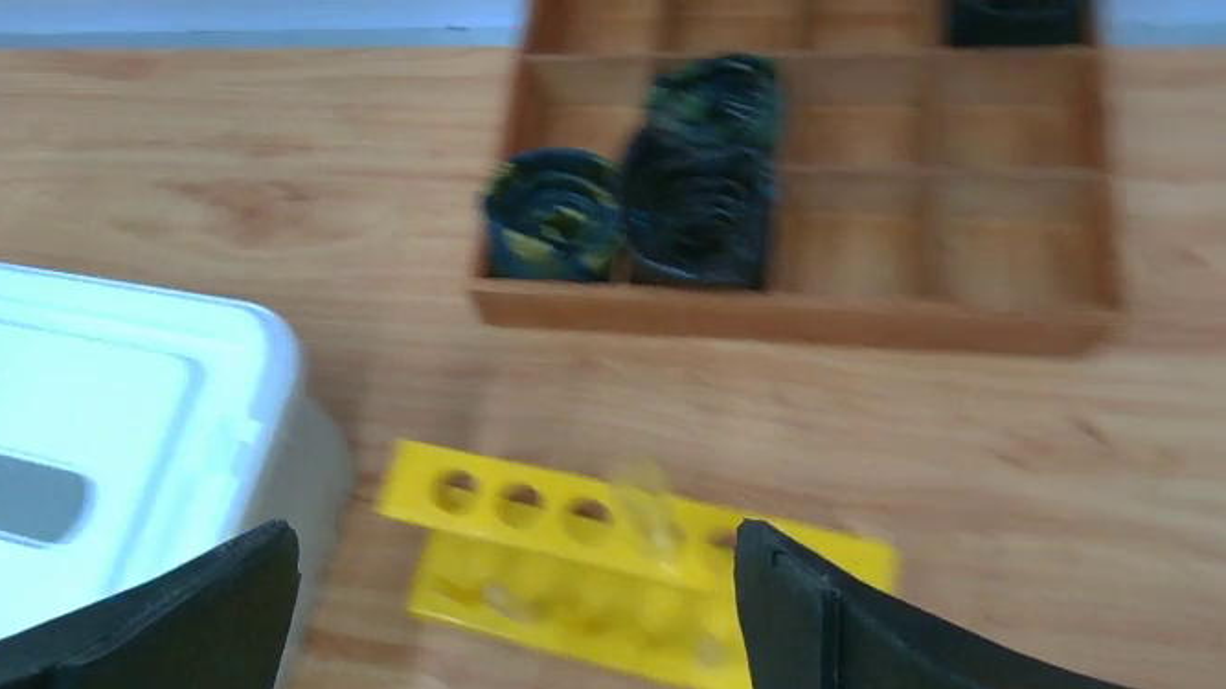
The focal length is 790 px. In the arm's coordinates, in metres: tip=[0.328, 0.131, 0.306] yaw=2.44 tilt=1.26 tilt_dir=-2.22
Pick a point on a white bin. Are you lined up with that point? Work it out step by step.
White bin: at (46, 427)
Where the gripper would land if lowered vertically: (628, 679)
Error right in the image: about -0.238 m
Error up in the image: about 0.094 m
Image right, in the arm's axes = (cos(yaw), sin(yaw)) = (cos(2.44), sin(2.44)) = (-0.764, 0.645)
Image up, in the arm's axes = (-sin(yaw), cos(yaw)) = (-0.645, -0.764)
Move = error right * image right + error up * image up = -0.238 * (-0.764, 0.645) + 0.094 * (-0.645, -0.764) = (0.121, -0.225) m
New position = tip + move = (0.328, 0.131) + (0.121, -0.225) = (0.449, -0.094) m
Distance to move = sqrt(0.121^2 + (-0.225)^2) = 0.255 m
Lined up (within 0.02 m)? 0.255 >= 0.02, so no
